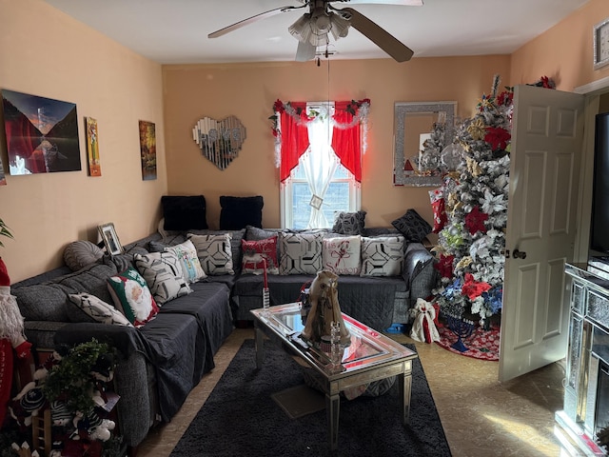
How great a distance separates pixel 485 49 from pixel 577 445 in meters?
3.52

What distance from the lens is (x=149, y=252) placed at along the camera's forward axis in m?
3.94

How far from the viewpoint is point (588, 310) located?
243 centimetres

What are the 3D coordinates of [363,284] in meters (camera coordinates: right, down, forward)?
(0.52, 0.50, 3.96)

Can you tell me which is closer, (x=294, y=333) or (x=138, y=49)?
(x=294, y=333)

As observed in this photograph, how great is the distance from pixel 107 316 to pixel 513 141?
8.86 feet

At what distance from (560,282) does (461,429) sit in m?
1.39

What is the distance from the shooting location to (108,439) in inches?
85.2

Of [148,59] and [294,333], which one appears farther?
[148,59]

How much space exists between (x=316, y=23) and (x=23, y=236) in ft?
7.36

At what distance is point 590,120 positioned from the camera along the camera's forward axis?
10.1ft

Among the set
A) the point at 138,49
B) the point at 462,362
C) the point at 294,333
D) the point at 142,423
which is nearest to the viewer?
the point at 142,423

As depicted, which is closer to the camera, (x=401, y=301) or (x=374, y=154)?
(x=401, y=301)

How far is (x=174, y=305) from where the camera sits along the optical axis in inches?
132

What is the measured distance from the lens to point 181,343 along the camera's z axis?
2855 millimetres

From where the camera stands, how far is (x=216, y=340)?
3.51m

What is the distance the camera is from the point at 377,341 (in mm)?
2670

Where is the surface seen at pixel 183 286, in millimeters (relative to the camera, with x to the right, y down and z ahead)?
(-993, 471, 3615)

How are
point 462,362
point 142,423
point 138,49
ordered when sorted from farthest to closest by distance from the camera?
point 138,49 > point 462,362 > point 142,423

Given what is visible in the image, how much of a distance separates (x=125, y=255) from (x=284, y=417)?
182cm

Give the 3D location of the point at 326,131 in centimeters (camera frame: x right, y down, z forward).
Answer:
(24, -104, 477)

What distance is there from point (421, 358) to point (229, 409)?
61.7 inches

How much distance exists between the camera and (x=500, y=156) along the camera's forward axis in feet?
11.8
